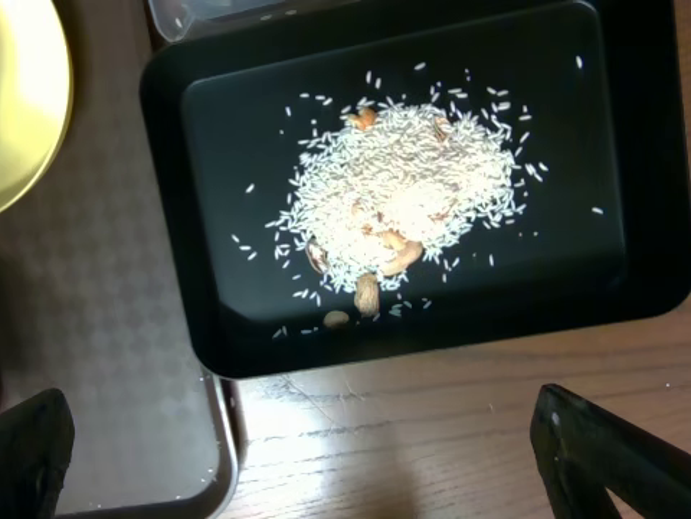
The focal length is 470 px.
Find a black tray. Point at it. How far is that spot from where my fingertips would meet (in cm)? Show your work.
Where the fingertips would meet: pixel (291, 429), depth ≈ 9.5 cm
Black tray: pixel (602, 271), depth ≈ 27.8 cm
Forward = object depth - fingertip depth = 27.8 - 9.5 = 18.3 cm
Right of the fingertips ≈ 18.6 cm
Down from the fingertips ≈ -2.6 cm
Total distance = sqrt(forward^2 + right^2 + down^2) = sqrt(18.3^2 + 18.6^2 + (-2.6)^2) = 26.2 cm
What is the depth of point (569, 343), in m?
0.287
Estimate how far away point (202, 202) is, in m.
0.293
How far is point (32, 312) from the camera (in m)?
0.313
